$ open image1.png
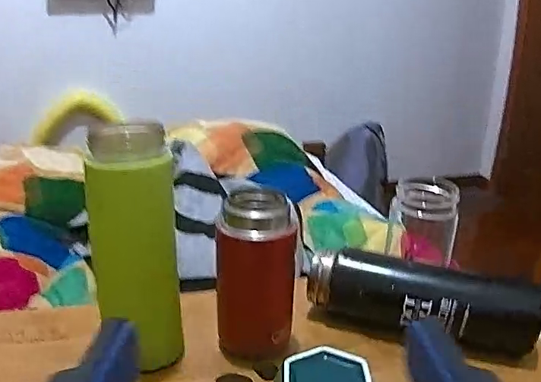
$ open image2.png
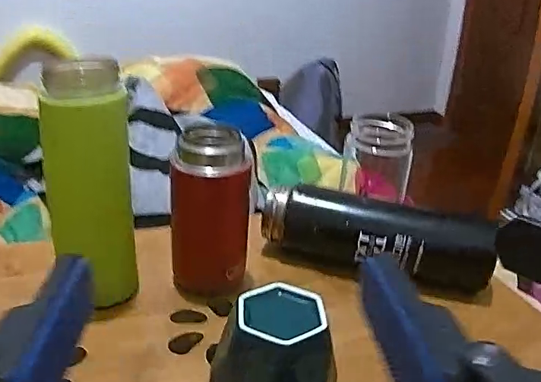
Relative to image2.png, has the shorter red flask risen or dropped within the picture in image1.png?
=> dropped
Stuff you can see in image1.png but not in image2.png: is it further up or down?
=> up
